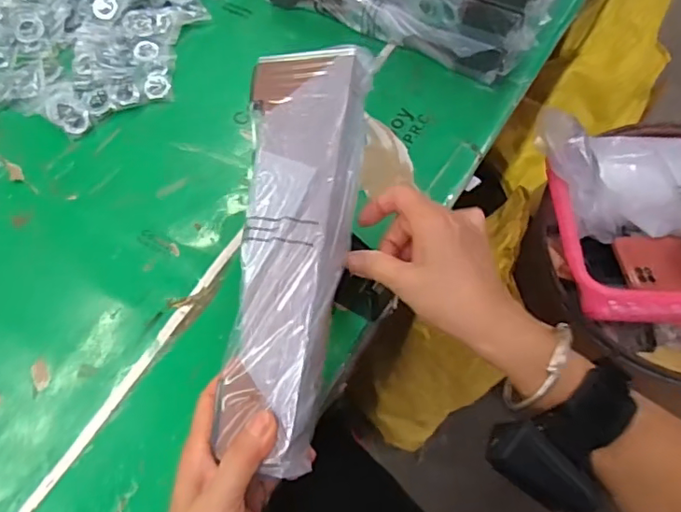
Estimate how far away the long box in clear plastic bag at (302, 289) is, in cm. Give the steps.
Edge pixels: (342, 48), (277, 478)
Real span ~ 31.8 cm
Span in pixels = sqrt((342 - 277)**2 + (478 - 48)**2) = 435 px
Focal length ~ 560 px
Depth = focal length * real span / span in pixels = 560 * 31.8 / 435 = 40.9 cm
